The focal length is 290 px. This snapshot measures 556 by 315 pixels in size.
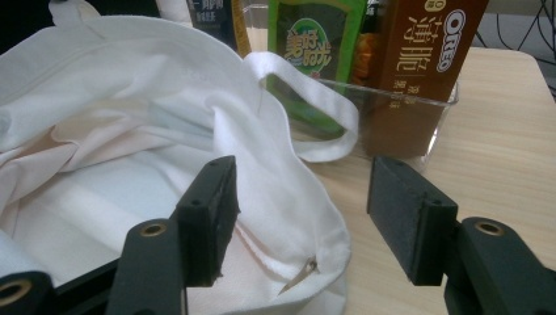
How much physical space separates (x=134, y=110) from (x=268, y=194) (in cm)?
20.3

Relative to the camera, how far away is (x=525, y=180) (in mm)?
246

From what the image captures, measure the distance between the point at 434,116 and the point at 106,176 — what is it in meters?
0.30

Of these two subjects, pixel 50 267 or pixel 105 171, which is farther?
pixel 105 171

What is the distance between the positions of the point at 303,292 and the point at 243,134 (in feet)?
0.35

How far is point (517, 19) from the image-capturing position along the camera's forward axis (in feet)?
5.32

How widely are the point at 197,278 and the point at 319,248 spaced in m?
0.08

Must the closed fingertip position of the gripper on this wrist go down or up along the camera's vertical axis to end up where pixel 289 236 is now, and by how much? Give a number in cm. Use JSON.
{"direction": "down", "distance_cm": 3.5}

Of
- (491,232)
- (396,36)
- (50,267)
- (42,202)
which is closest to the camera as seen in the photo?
(491,232)

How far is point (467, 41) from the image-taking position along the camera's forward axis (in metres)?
0.19

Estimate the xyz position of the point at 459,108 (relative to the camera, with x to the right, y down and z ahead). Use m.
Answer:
(0.206, -0.056, 0.320)

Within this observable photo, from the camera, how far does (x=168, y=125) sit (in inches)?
11.87

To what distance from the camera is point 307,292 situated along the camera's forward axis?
0.383ft

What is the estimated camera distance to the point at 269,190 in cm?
16.7

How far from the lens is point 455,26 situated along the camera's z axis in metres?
0.18

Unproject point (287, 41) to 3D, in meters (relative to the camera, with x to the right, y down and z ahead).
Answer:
(0.010, -0.114, 0.279)

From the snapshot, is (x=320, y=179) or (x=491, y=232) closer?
(x=491, y=232)

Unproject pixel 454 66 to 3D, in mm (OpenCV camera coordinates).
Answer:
(123, -64, 198)

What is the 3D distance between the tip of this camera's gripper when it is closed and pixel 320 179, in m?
0.15

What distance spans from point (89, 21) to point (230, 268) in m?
0.22

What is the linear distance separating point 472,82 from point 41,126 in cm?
47.3

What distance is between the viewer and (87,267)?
0.22m

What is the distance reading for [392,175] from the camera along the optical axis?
0.280 ft

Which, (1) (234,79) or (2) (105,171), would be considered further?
(2) (105,171)

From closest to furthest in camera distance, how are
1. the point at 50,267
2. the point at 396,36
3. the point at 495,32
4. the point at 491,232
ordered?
1. the point at 491,232
2. the point at 396,36
3. the point at 50,267
4. the point at 495,32

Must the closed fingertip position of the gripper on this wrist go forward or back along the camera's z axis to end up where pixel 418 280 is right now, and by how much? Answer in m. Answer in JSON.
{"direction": "back", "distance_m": 0.035}

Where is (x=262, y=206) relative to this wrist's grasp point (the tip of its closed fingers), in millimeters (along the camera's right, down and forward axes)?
(-17, 21, 49)
